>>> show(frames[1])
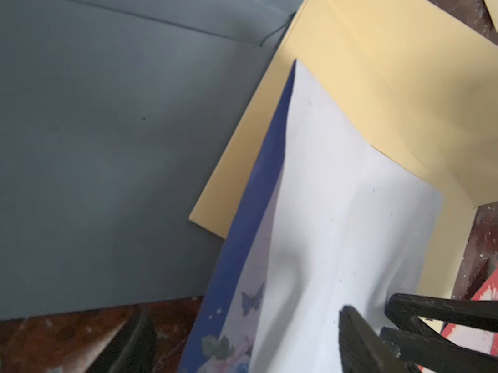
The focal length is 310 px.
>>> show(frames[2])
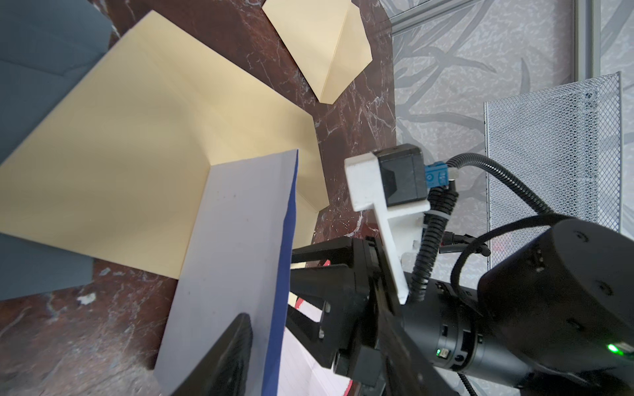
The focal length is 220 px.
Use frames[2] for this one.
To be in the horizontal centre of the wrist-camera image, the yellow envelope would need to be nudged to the right.
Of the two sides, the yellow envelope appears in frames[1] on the right.
